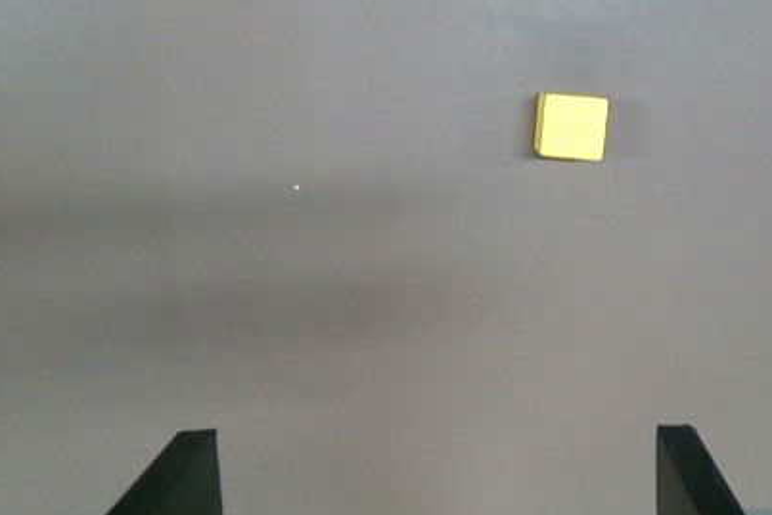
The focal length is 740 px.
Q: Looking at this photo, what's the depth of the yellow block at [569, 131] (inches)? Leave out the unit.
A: 23.2
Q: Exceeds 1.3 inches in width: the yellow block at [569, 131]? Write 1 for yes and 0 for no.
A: 1
